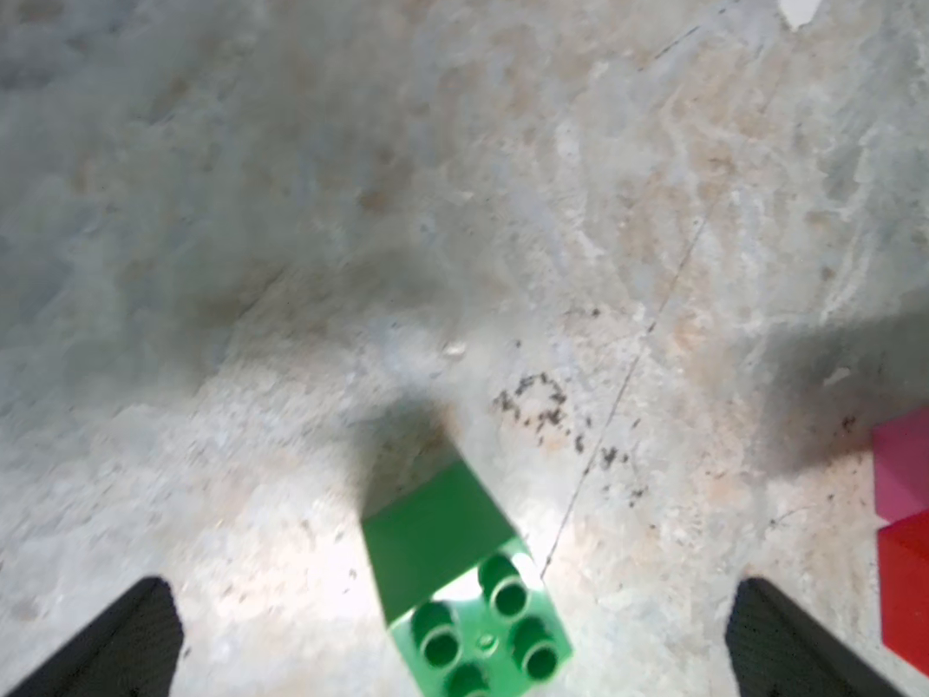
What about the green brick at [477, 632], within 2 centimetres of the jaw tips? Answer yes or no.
no
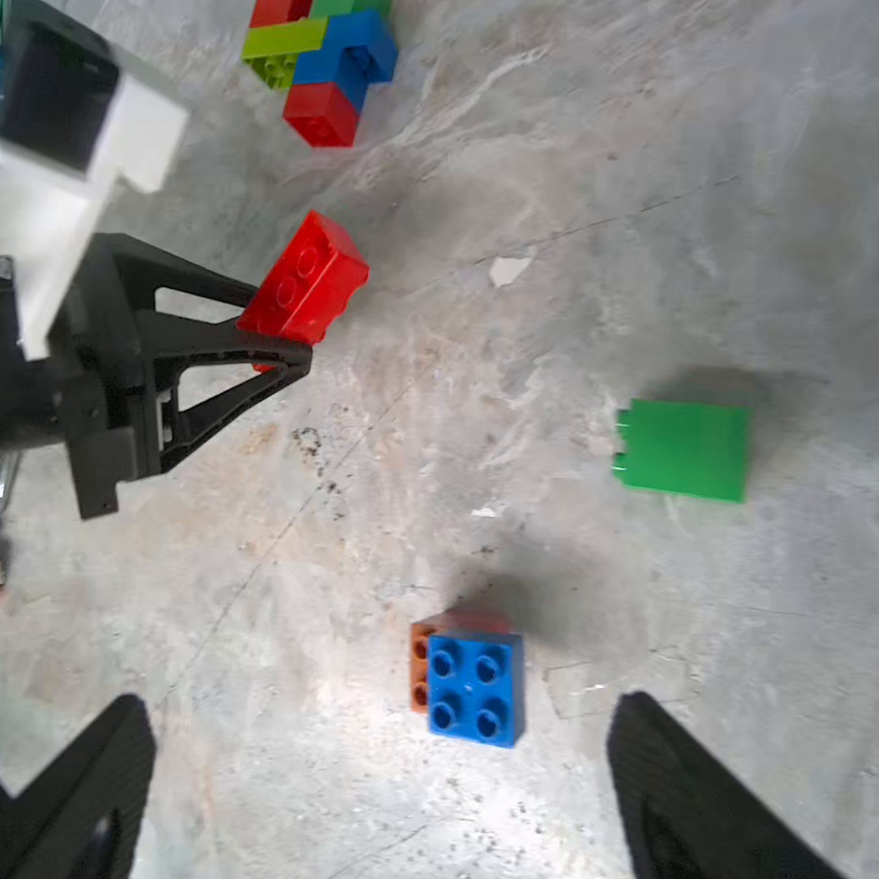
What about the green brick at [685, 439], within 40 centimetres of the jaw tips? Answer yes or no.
yes
